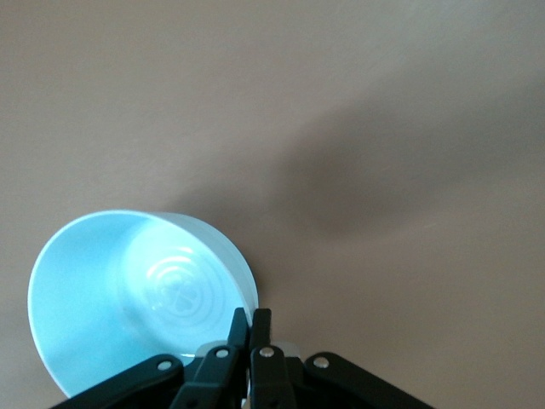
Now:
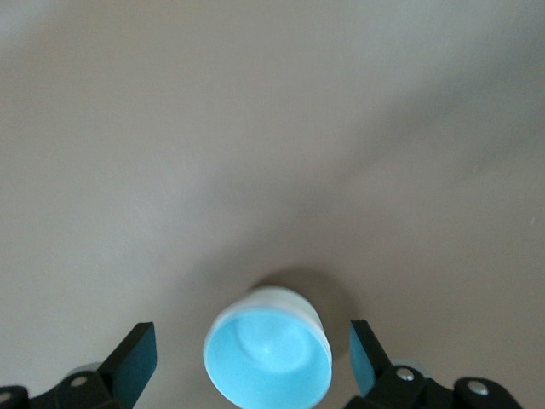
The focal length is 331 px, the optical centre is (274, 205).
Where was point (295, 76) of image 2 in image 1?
[229, 48]
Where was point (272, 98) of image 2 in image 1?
[206, 68]
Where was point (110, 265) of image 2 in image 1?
[42, 212]
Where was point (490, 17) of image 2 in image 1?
[417, 16]
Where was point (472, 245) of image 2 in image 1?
[380, 238]
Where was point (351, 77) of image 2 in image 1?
[282, 57]
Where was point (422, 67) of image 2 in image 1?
[350, 57]
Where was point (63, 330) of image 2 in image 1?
out of view
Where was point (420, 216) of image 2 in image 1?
[335, 203]
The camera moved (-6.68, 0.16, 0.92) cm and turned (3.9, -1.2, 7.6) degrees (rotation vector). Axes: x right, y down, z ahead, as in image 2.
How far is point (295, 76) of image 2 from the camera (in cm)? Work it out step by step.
Same point in image 1: (229, 48)
Lens distortion: small
With the camera's turn undone = (229, 48) rotated by (-3.9, 1.2, -7.6) degrees = (219, 82)
Parallax in x = 219 - 295 = -76 px
Pixels from centre = 219 - 274 = -55 px
Depth = (focal length · move right - pixels from centre · move ahead) / parallax = (331 · (-6.68) - (-55) · 0.92) / (-76) = (-2211.08 - (-50.6)) / (-76) = -2160.48 / (-76) = 28.4 cm
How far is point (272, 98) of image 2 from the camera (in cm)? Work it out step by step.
Same point in image 1: (206, 68)
Lens distortion: small
With the camera's turn undone = (206, 68) rotated by (-3.9, 1.2, -7.6) degrees = (199, 104)
Parallax in x = 199 - 272 = -73 px
Pixels from centre = 199 - 274 = -75 px
Depth = (focal length · move right - pixels from centre · move ahead) / parallax = (331 · (-6.68) - (-75) · 0.92) / (-73) = (-2211.08 - (-69)) / (-73) = -2142.08 / (-73) = 29.3 cm
